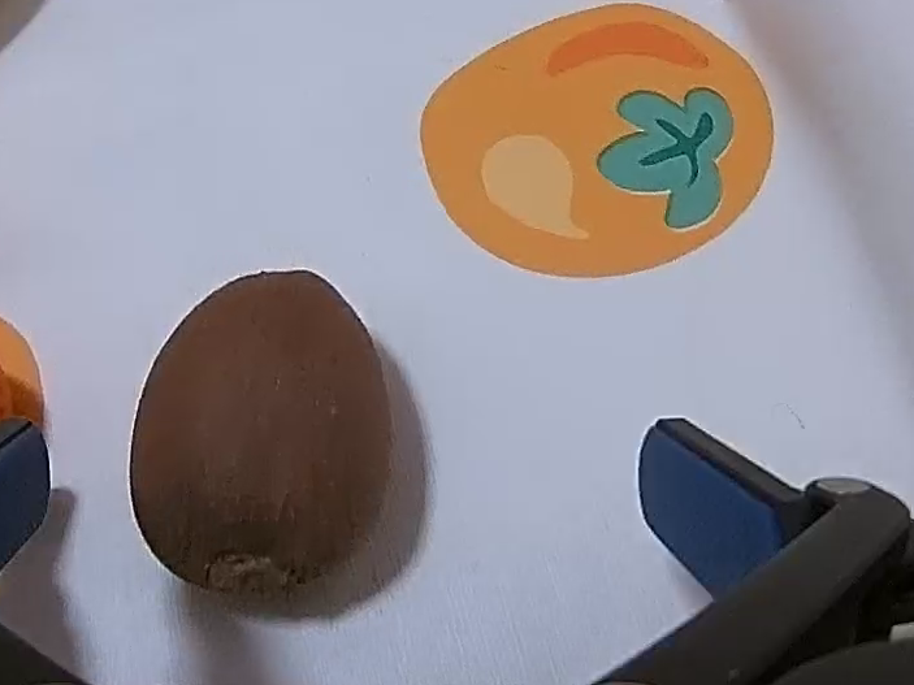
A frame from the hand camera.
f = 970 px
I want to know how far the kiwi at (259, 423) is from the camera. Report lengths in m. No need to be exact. 0.16 m
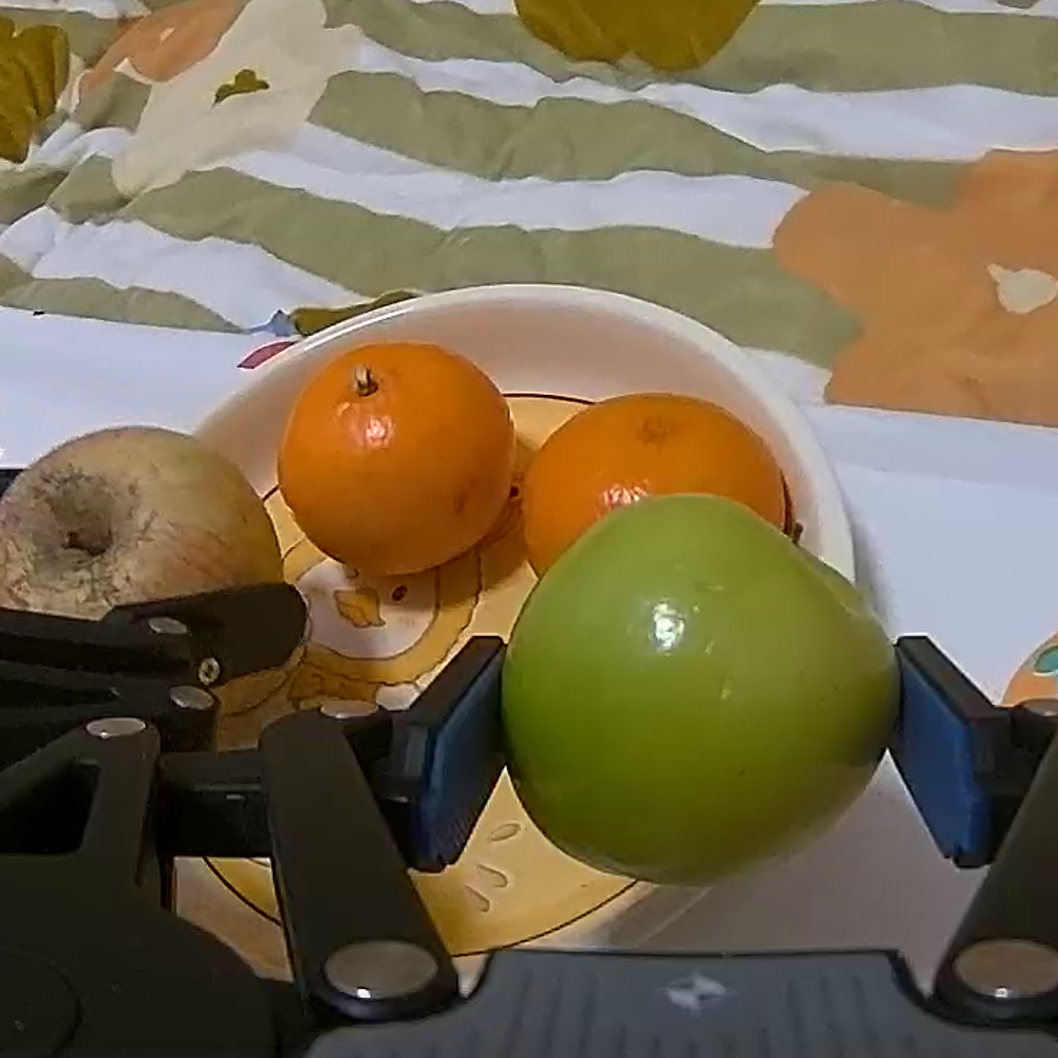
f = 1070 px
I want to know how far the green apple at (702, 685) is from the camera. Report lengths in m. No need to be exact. 0.11 m
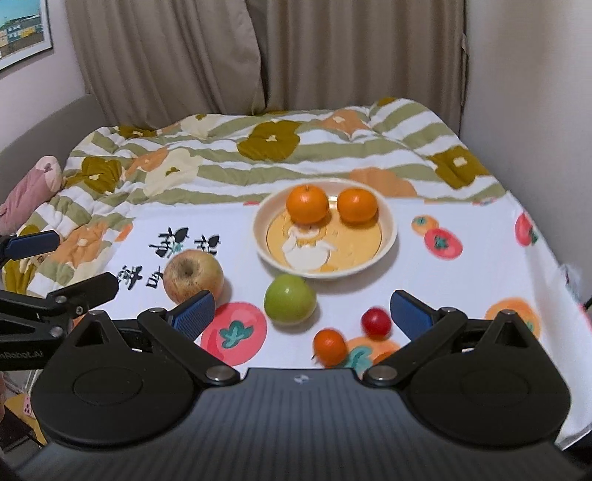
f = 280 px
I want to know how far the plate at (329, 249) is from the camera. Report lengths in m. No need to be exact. 0.36 m
